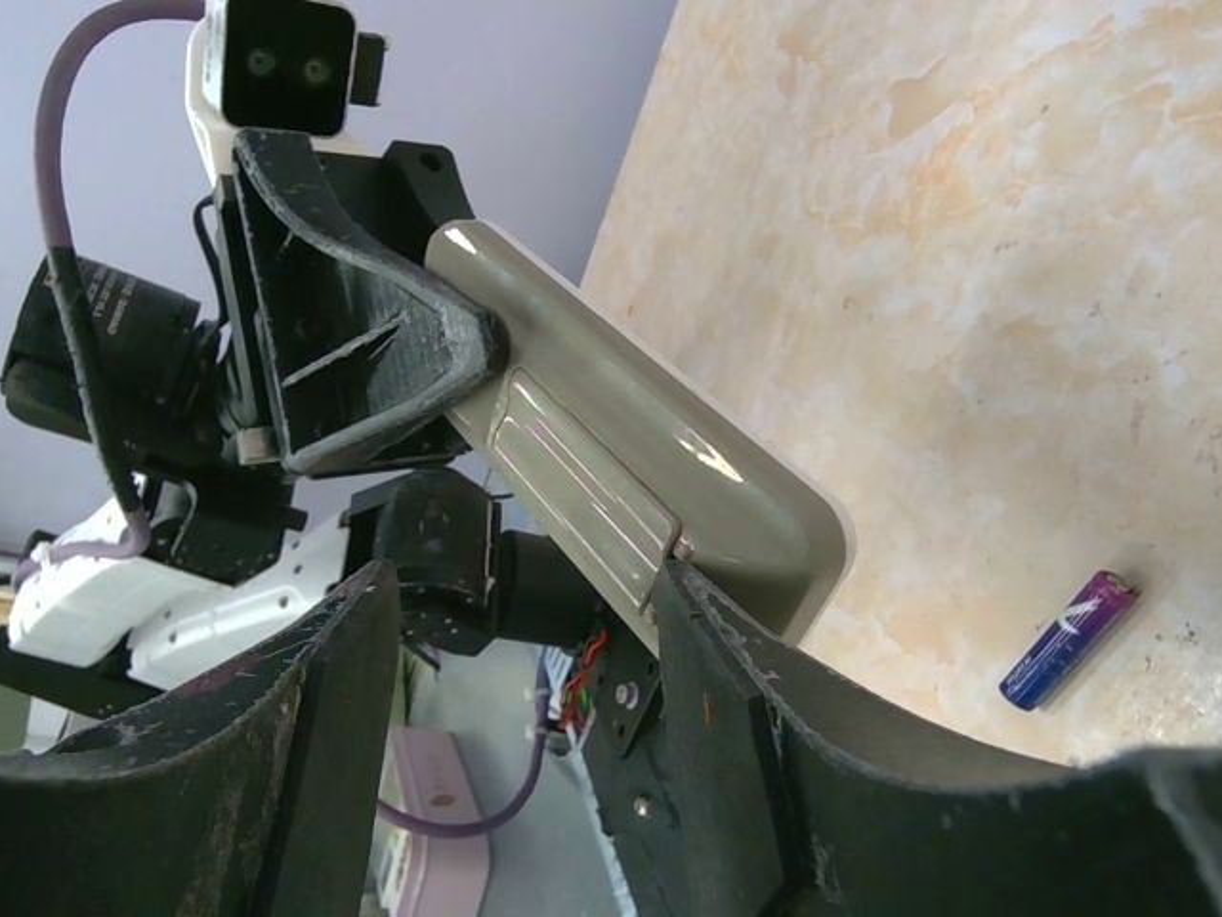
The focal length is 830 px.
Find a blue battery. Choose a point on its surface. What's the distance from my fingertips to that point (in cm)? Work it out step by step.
Where the fingertips would meet: at (528, 578), depth ≈ 14.9 cm
Blue battery: at (1081, 625), depth ≈ 20.8 cm
Ahead = object depth - fingertip depth = 20.8 - 14.9 = 5.9 cm
Right of the fingertips ≈ 13.9 cm
Down from the fingertips ≈ 2.1 cm
Total distance = √(ahead² + right² + down²) = √(5.9² + 13.9² + 2.1²) = 15.2 cm
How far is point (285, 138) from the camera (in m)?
0.238
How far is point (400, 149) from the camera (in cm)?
25.7
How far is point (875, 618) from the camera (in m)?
0.288
